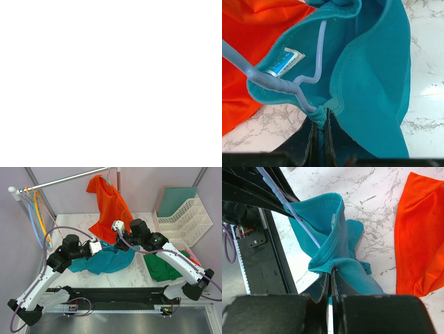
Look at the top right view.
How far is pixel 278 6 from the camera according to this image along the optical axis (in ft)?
1.427

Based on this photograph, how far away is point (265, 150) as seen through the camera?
1.511ft

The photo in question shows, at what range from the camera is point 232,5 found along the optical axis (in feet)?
1.060

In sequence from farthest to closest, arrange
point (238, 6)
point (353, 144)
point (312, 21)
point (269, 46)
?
point (269, 46)
point (238, 6)
point (312, 21)
point (353, 144)

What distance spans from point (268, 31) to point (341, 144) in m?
0.467

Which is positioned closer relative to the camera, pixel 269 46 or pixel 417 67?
pixel 417 67

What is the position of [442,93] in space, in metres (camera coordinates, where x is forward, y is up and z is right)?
(0.382, -0.017, 0.191)

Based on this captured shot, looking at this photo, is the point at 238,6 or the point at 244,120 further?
the point at 244,120

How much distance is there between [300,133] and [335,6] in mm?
83

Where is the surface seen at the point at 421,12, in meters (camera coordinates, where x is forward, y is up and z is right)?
(0.427, 0.137, 0.172)

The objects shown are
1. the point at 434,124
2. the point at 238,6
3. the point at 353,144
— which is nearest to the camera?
the point at 353,144

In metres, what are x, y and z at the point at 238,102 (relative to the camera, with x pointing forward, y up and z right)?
(0.498, -0.044, -0.223)

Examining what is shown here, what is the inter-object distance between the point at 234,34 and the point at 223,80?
130mm

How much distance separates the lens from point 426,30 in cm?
41.6

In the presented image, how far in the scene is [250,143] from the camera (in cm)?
47.6

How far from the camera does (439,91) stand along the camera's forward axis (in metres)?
0.384

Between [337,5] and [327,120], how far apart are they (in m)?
0.072

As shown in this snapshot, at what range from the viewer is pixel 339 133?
0.334 ft

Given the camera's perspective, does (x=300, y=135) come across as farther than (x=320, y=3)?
No

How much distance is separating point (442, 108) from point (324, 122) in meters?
0.322

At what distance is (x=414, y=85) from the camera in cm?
39.8

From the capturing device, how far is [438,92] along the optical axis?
1.259 ft

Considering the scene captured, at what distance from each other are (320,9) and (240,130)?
0.443 metres
